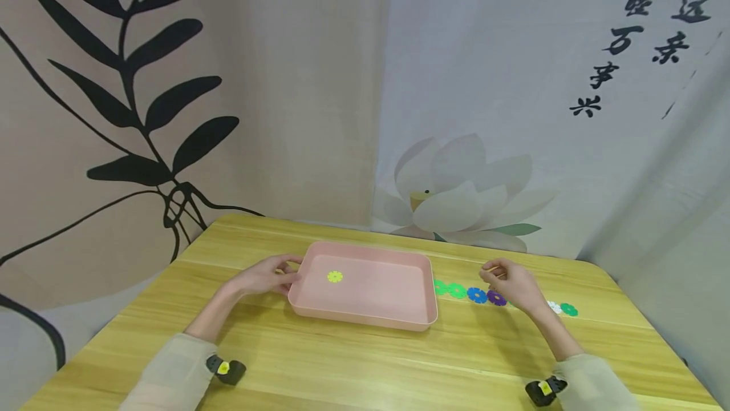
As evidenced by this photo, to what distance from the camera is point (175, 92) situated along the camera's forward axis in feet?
1.602

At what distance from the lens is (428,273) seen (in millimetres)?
576

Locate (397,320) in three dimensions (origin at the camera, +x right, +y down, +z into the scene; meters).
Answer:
(0.050, 0.227, 0.488)

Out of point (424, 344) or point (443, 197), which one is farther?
point (443, 197)

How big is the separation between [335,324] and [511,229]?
480 mm

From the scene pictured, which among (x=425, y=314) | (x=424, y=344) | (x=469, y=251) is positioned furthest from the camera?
(x=469, y=251)

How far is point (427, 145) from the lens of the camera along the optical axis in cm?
55.7

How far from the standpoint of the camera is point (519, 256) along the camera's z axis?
69.7 cm

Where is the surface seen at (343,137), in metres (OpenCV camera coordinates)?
(-0.053, -0.153, 0.549)

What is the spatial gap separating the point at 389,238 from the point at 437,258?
133 millimetres

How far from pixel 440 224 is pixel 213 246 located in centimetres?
53.4

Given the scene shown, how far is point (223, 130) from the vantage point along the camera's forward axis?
56.8 centimetres

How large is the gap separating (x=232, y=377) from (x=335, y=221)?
0.404 m

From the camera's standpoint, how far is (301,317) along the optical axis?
0.486 meters

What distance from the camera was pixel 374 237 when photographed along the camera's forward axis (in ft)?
2.286

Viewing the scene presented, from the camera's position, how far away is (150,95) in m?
0.460

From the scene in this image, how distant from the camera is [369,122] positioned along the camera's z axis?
1.722 ft

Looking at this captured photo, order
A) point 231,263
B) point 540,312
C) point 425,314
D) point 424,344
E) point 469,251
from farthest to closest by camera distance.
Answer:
point 469,251, point 231,263, point 425,314, point 424,344, point 540,312

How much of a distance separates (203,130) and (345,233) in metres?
0.399

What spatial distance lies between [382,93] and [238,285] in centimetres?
42.6

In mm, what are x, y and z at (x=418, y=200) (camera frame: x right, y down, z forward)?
(115, -13, 653)

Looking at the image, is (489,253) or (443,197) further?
(489,253)
